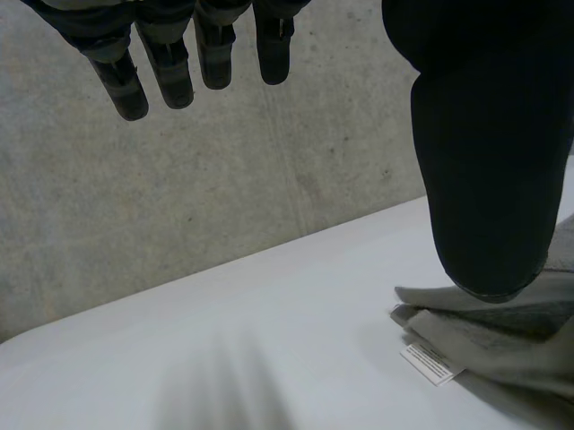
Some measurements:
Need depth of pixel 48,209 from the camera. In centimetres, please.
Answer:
58.6 centimetres.
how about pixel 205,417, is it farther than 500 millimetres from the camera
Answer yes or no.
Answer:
No.
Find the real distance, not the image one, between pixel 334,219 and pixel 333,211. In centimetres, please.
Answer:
1.6 centimetres.
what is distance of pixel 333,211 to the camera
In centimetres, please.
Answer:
73.8 centimetres.
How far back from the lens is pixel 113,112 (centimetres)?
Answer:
59.7 centimetres.
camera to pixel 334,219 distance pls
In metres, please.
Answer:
0.740 metres.
